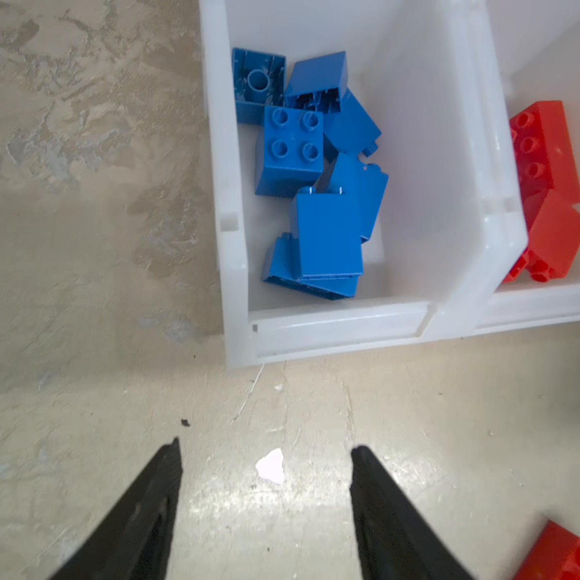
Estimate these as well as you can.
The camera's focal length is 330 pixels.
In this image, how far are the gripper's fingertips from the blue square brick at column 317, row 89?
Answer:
around 17.5 cm
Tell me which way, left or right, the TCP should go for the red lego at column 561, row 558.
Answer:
right
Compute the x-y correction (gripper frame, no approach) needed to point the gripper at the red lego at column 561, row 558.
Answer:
17.4 cm to the right, 13.4 cm down
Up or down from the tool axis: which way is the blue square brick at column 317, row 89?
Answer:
up
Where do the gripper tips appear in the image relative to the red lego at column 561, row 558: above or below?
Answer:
above
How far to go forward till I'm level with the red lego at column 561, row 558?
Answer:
around 3.9 cm
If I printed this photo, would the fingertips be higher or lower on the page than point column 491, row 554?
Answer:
higher
